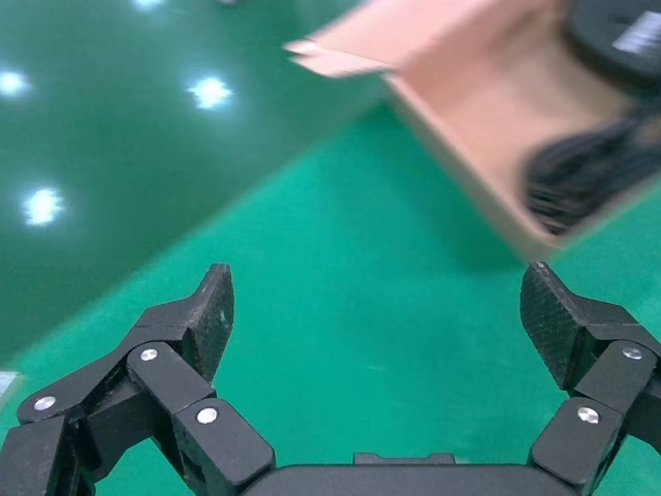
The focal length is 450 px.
can see the box ... true
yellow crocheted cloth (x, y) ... not in this picture
